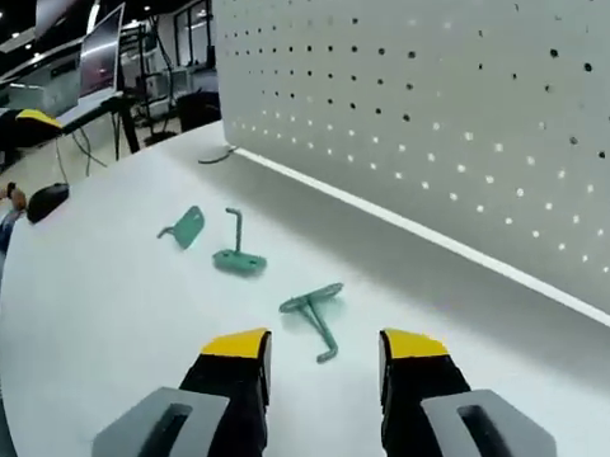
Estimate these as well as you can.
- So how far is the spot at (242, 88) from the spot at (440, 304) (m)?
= 0.33
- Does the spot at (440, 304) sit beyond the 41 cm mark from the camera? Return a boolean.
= False
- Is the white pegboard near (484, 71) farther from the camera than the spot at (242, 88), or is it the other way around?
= spot at (242, 88)
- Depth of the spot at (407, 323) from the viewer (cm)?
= 16
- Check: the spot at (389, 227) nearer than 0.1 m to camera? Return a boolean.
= False
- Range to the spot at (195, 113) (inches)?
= 87
